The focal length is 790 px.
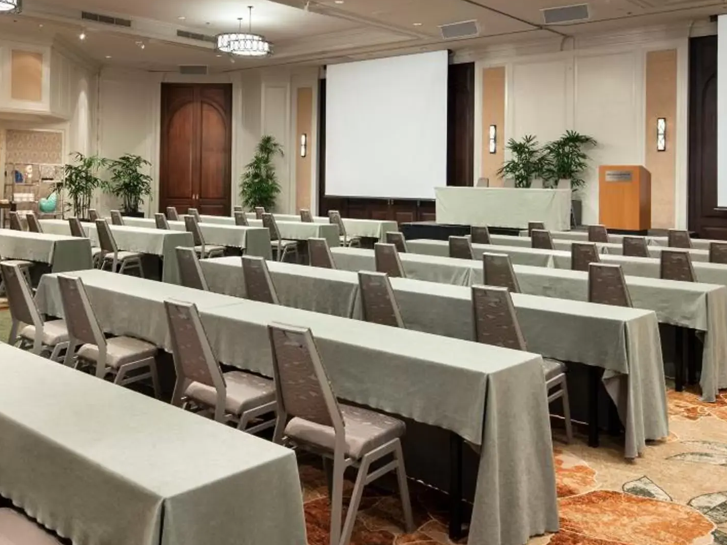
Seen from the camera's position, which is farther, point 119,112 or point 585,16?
point 119,112

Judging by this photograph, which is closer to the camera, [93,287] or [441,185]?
[93,287]

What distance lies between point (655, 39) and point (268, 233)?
7820mm

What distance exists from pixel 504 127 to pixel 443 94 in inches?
52.1

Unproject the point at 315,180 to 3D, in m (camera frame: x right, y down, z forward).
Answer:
(-1.12, -2.04, 17.46)

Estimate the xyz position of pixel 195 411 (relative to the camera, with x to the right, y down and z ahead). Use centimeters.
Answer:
(-80, 66, 367)

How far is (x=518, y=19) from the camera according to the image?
13.5 metres

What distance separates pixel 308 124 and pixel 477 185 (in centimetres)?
445

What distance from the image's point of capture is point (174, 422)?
216 centimetres

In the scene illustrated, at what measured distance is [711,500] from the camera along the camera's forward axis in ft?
12.0

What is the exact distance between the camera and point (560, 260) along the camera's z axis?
788 cm

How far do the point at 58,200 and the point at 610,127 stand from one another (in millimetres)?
10405

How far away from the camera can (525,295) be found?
481 cm

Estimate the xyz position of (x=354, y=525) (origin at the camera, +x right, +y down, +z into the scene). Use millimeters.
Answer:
(-46, 1005, 3182)

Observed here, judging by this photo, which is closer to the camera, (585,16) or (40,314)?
(40,314)

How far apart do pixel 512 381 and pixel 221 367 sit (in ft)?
5.45

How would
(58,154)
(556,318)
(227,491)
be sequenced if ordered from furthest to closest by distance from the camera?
(58,154) → (556,318) → (227,491)

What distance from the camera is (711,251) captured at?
301 inches

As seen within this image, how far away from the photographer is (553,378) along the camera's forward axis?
13.0 feet

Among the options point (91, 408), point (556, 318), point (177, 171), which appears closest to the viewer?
point (91, 408)

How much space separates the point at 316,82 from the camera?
57.3ft

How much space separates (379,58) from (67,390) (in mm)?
14708

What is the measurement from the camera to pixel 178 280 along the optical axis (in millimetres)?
7815
